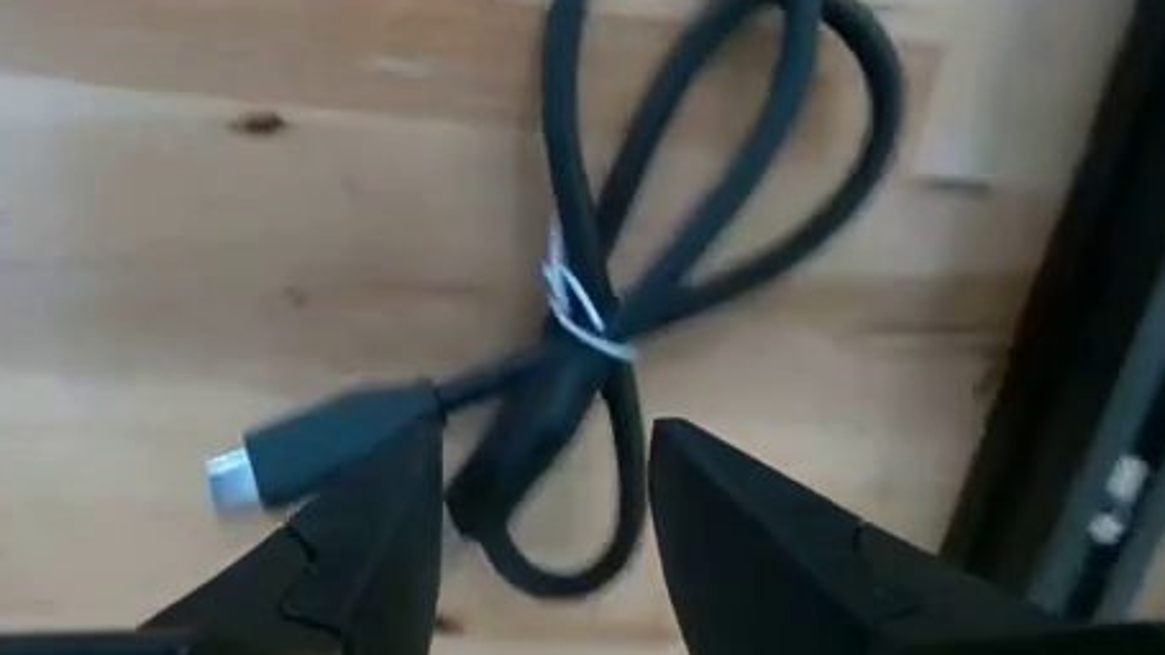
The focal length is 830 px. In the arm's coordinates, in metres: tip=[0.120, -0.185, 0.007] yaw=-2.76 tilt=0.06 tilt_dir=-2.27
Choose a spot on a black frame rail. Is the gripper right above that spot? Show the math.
Black frame rail: at (1156, 308)
Where the gripper would land: (544, 393)
Offset right in the image ≈ 0.091 m
Offset up in the image ≈ 0.014 m
Image right, in the arm's axes = (cos(yaw), sin(yaw)) = (cos(-2.76), sin(-2.76)) = (-0.928, -0.372)
Image up, in the arm's axes = (-sin(yaw), cos(yaw)) = (0.372, -0.928)
Move = offset right × image right + offset up × image up = 0.091 × (-0.928, -0.372) + 0.014 × (0.372, -0.928) = (-0.079, -0.047) m
Target = tip + move = (0.120, -0.185) + (-0.079, -0.047) = (0.041, -0.232) m
Distance to move = √((-0.079)² + (-0.047)²) = 0.092 m
Lined up (within 0.02 m)? 0.092 ≥ 0.02, so no
